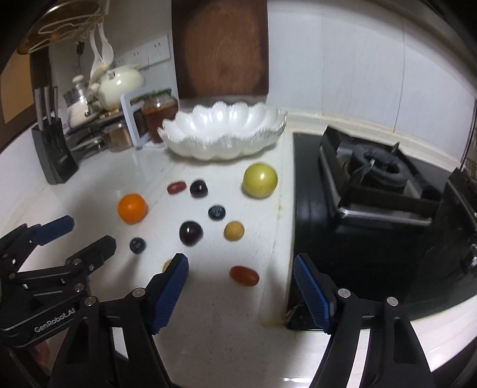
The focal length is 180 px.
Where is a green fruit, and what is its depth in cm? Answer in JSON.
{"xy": [261, 179], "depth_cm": 23.7}
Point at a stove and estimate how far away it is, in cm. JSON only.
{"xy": [385, 221], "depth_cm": 20.1}
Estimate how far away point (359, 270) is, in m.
0.160
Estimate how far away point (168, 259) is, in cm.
19.6
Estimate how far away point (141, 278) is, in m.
0.176
